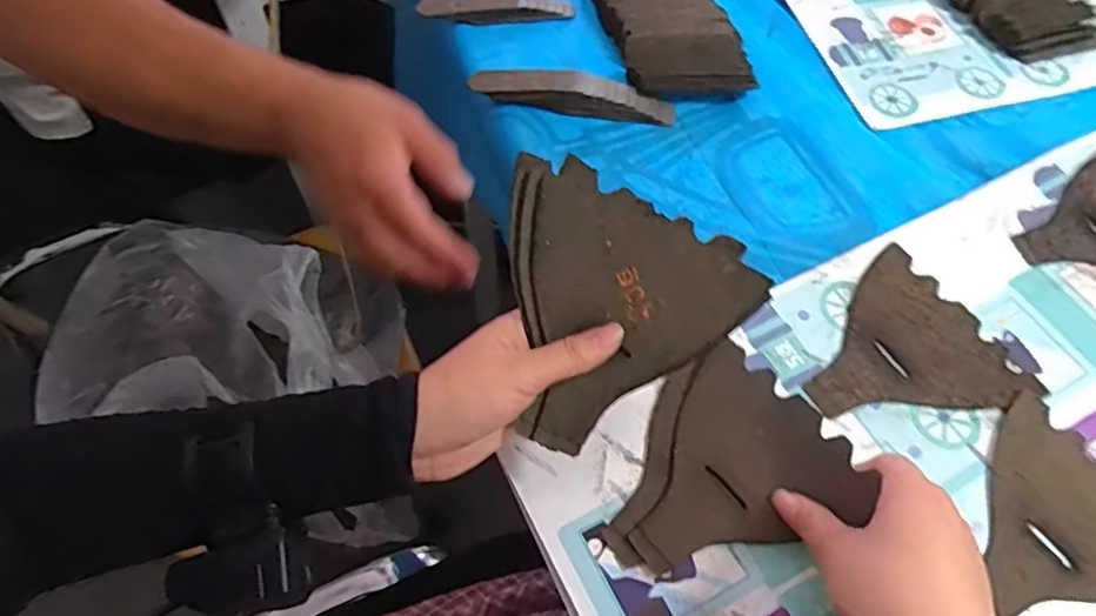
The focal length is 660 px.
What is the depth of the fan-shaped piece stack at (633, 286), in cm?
34.3
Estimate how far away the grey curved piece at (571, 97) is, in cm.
53.7
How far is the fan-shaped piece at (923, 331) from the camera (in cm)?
41.3
